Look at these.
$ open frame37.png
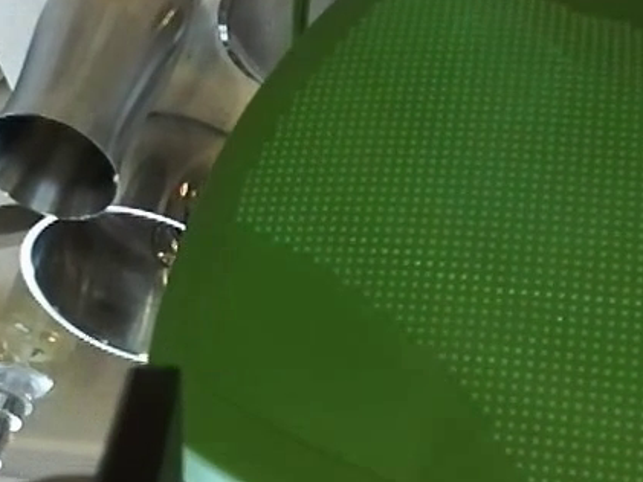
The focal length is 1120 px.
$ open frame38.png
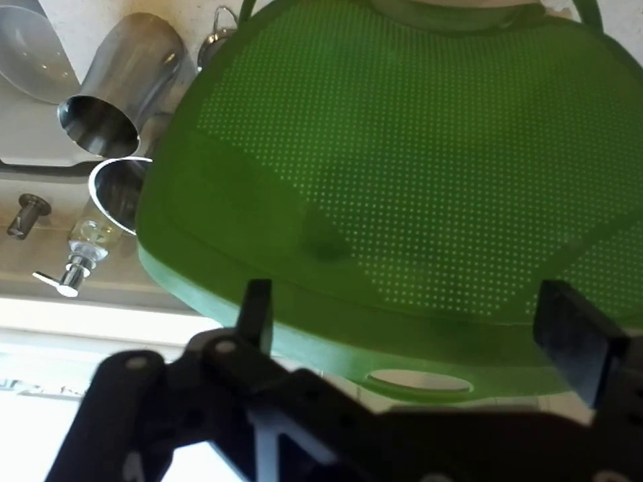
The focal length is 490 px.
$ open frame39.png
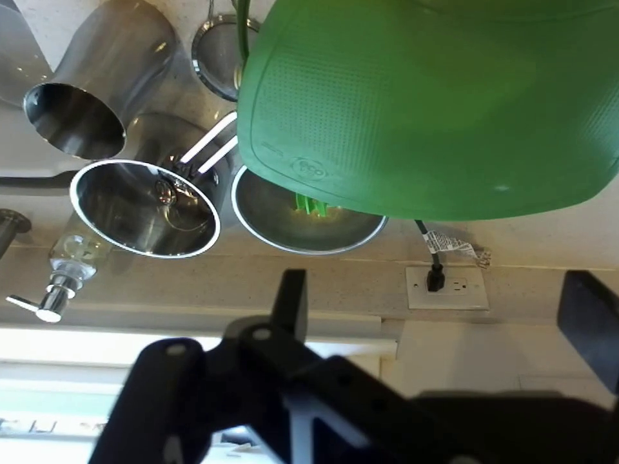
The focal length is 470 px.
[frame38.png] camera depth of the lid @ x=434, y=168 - 8.8 inches
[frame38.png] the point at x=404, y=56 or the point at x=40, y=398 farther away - the point at x=40, y=398
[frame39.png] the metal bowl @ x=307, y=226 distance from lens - 26.6 inches
